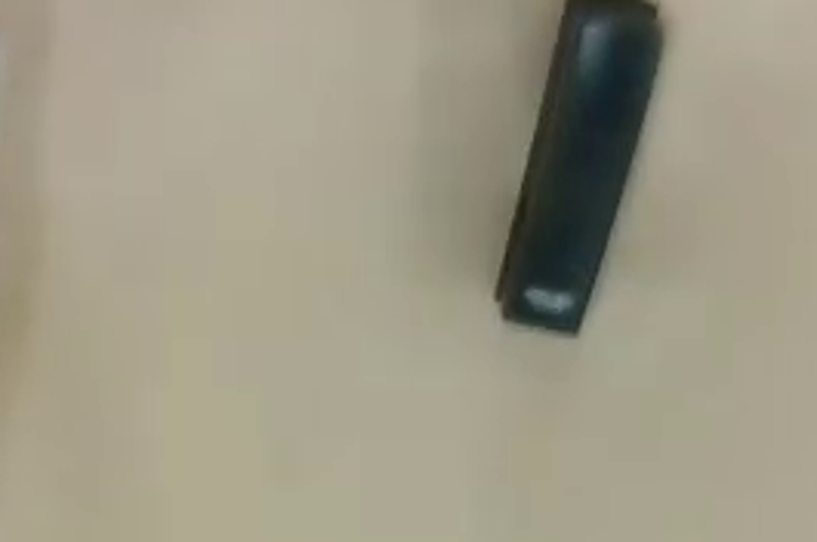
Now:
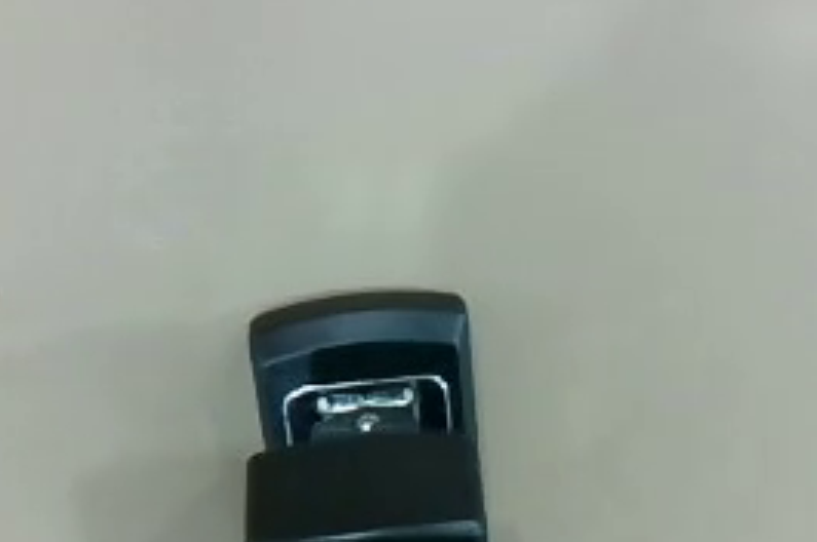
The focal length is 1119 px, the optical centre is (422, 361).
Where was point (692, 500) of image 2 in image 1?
[723, 138]
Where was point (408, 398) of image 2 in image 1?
[626, 37]
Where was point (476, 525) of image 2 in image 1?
[661, 45]
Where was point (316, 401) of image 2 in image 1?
[589, 25]
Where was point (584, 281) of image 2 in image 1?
[707, 22]
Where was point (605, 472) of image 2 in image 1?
[690, 110]
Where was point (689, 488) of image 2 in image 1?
[723, 132]
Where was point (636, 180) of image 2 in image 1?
out of view
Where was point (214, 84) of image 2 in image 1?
out of view
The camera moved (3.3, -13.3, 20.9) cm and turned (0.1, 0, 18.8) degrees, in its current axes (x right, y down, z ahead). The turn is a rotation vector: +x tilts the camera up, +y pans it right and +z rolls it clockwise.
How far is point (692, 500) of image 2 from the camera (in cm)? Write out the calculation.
In image 1: (723, 138)
Lens distortion: too large to triangulate
Depth ~ 17.9 cm
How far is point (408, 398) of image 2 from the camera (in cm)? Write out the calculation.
In image 1: (626, 37)
Lens distortion: too large to triangulate
Depth ~ 16.1 cm
